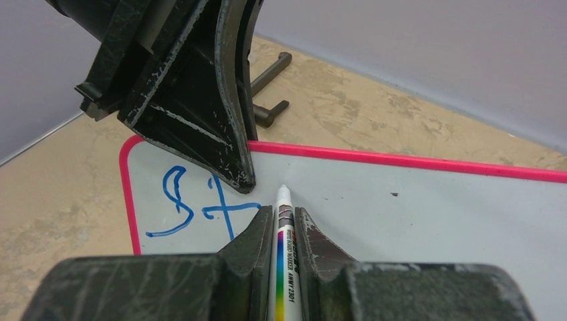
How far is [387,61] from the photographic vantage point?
59.4 cm

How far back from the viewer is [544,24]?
0.410m

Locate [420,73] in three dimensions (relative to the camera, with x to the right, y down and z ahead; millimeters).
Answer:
(260, -181, 569)

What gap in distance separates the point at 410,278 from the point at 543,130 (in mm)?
646

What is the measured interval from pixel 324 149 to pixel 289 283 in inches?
3.96

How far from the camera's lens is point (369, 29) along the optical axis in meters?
0.572

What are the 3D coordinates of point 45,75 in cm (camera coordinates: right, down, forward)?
(-45.6, -16.8, 53.6)

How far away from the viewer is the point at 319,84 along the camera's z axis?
60.3cm

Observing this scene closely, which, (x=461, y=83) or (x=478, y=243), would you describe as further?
(x=461, y=83)

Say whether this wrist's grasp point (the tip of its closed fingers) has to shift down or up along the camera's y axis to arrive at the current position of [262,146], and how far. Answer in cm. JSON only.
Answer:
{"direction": "up", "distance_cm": 3.7}

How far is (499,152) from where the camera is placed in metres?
0.484

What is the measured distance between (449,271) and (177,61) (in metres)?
0.139

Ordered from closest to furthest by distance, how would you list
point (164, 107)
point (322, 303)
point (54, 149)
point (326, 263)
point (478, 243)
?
point (322, 303) → point (326, 263) → point (164, 107) → point (478, 243) → point (54, 149)

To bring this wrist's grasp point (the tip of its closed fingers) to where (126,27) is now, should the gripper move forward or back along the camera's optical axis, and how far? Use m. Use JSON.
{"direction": "back", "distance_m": 0.031}

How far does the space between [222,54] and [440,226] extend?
163mm

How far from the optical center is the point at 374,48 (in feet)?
1.945

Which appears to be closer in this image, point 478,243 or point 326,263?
point 326,263

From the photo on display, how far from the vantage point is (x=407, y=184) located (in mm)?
177

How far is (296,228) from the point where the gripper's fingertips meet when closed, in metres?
0.033

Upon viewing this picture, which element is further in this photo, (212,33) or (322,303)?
(212,33)

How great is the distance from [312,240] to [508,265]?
0.546 ft

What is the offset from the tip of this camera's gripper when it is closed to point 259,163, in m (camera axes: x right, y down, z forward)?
(-0.017, -0.027, 0.035)

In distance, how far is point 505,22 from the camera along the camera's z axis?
1.423 ft

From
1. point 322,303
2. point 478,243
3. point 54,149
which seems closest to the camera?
point 322,303

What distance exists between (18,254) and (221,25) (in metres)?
0.479

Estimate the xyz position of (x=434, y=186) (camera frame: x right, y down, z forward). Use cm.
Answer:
(8.9, 1.3, 17.5)

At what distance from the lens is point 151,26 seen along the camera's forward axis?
0.120 meters
